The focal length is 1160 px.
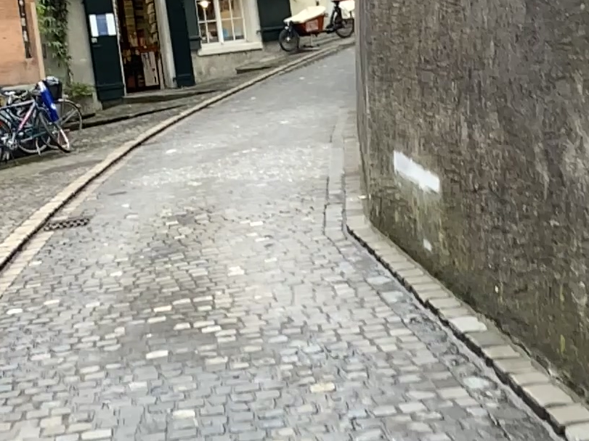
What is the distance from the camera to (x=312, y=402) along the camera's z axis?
451 cm

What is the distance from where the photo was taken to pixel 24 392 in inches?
191

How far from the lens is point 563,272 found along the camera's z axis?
4134mm

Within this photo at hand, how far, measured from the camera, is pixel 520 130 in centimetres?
448

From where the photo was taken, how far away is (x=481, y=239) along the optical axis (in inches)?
197

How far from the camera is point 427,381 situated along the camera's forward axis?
4.60m
